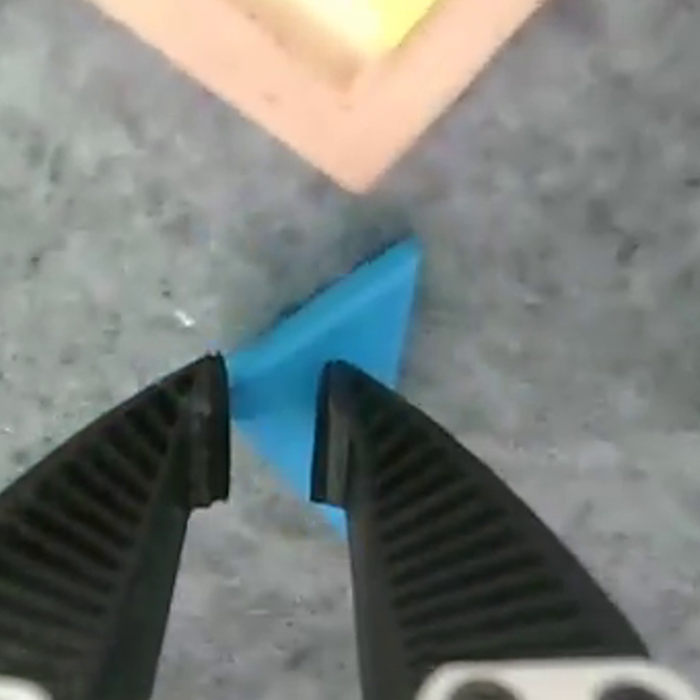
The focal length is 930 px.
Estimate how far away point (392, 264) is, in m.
0.119
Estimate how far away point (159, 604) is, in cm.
10.0
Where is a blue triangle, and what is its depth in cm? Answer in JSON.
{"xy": [351, 324], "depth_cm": 11.9}
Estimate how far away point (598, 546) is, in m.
0.144
